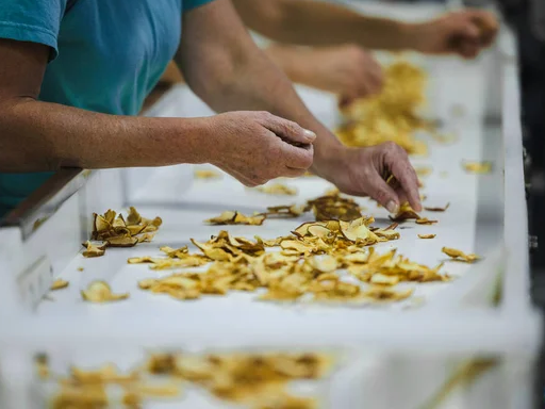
Q1. length the yellow apple chip @ (101, 293) please
(Unit: centimeters) No need to be exact.
A1. 5 cm

Q2. Report the depth value at the yellow apple chip @ (101, 293). (Unit: centimeters) No need to be exact.
A2. 153 cm

